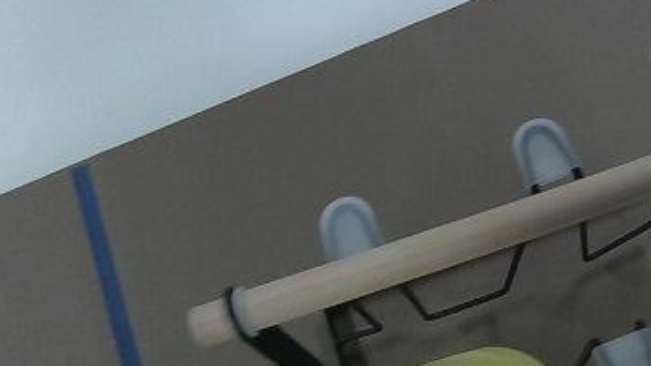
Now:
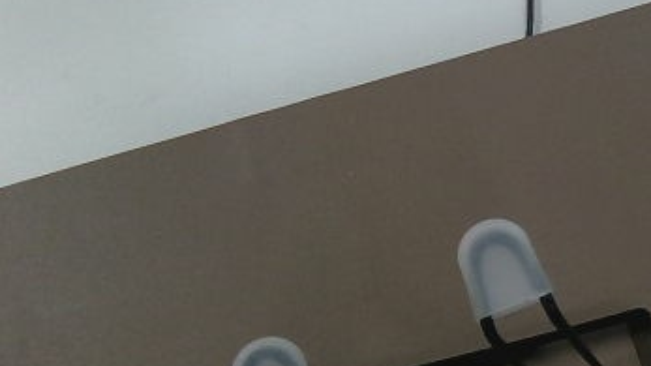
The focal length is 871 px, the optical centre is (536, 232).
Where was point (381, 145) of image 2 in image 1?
[467, 56]
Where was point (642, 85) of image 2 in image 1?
out of view
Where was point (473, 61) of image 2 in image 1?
out of view
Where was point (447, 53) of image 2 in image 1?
out of view
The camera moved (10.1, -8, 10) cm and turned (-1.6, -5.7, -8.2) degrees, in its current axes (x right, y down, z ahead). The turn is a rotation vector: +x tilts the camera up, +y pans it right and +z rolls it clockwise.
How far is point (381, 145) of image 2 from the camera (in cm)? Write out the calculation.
In image 1: (467, 56)
Lens distortion: small
Corrected for the turn = (467, 56) rotated by (1.6, 5.7, 8.2) degrees = (581, 29)
Disparity in x = 581 - 381 = 200 px
Pixels from centre = 581 - 536 = 45 px
Depth = (focal length * move right - pixels from centre * move ahead) / disparity = (871 * 10.1 - 45 * 10) / 200 = (8797.1 - 450) / 200 = 8347.1 / 200 = 41.7 cm
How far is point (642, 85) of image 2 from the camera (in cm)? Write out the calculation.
In image 1: out of view, so can't triangulate
Depth by eye ≈ 41.7 cm
